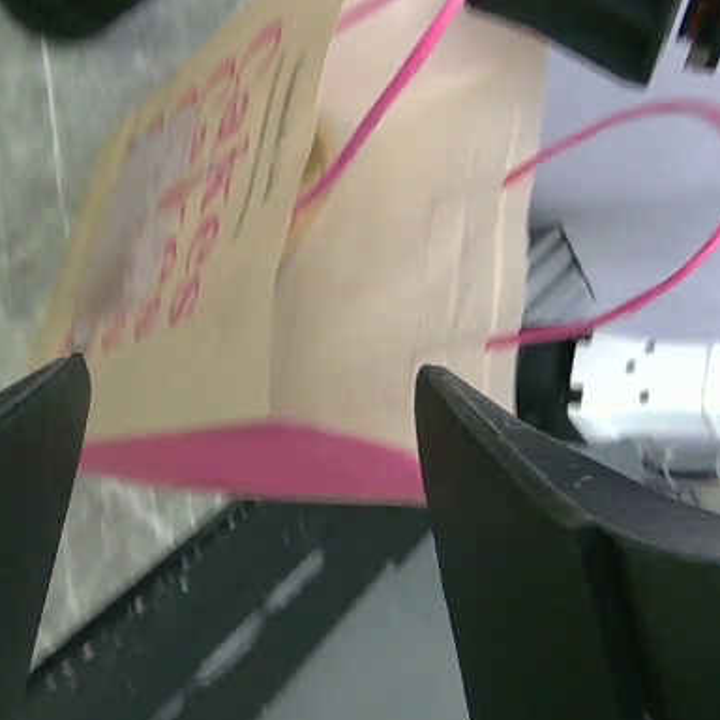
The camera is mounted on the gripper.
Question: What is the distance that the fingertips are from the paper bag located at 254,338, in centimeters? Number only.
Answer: 6.8

